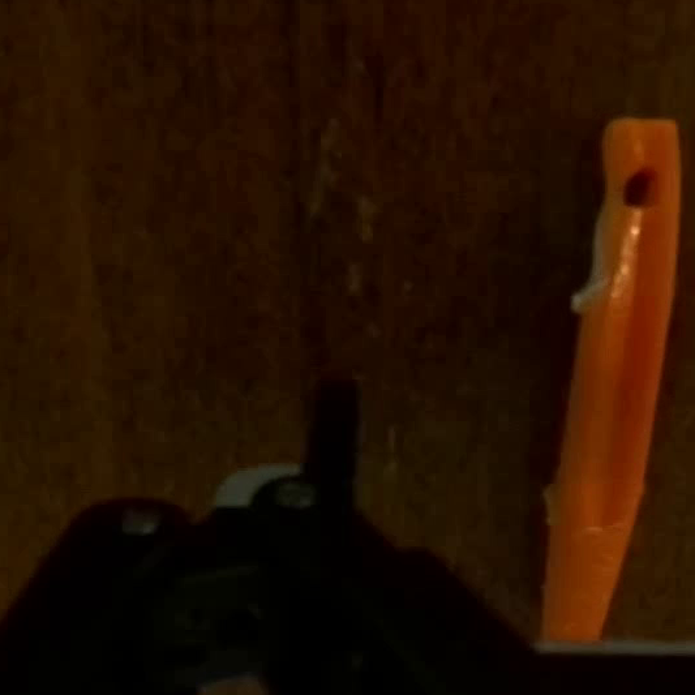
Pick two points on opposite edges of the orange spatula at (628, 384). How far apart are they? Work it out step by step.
Actual size: about 1.7 cm
Edge pixels: (571, 376), (660, 389)
Size in the image = sqrt((660 - 571)^2 + (389 - 376)^2) = 90 px
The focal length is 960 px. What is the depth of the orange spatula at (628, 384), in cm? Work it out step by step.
Depth = focal length * actual size / size in the image = 960 * 1.7 / 90 = 18.1 cm
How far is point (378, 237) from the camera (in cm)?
17.6
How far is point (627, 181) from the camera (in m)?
0.17
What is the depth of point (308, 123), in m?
0.17
